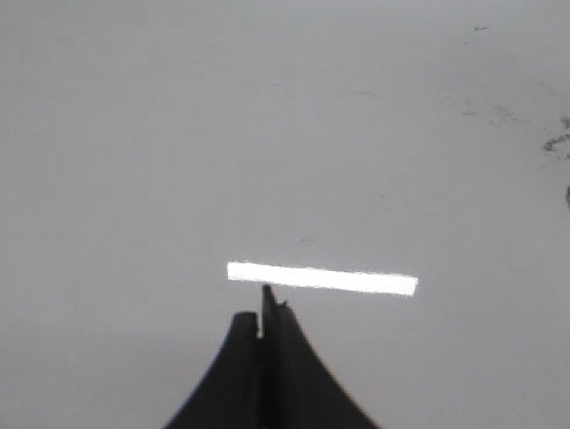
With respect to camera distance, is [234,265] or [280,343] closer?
[280,343]

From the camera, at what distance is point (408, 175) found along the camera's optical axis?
0.34 m

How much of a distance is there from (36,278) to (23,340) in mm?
35

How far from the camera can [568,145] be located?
13.40 inches

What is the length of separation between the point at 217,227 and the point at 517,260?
17.1 cm

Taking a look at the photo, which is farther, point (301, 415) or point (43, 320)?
point (43, 320)

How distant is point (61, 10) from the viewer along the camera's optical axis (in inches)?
14.10

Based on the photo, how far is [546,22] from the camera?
36.0 cm

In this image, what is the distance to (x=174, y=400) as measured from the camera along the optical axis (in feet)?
1.01

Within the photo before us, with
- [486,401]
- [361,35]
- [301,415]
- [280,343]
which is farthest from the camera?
[361,35]

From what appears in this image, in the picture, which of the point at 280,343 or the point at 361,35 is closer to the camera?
the point at 280,343

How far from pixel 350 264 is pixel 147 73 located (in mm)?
172

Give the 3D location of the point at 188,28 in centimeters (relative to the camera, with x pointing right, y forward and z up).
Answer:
(-6.2, 35.6, 11.9)

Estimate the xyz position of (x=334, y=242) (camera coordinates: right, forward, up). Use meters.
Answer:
(0.028, 0.326, -0.016)

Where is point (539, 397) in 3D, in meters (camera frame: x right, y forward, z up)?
(0.132, 0.303, -0.094)

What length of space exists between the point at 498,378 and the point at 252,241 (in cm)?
15.0

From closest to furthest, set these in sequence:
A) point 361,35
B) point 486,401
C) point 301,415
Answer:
point 301,415 < point 486,401 < point 361,35

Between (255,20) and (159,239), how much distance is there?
0.15 m

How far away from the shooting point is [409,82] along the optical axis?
0.35 m

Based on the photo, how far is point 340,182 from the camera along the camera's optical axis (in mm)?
334

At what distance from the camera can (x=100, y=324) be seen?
320 millimetres

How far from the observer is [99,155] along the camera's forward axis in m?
0.34

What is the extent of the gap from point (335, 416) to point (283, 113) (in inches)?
11.08
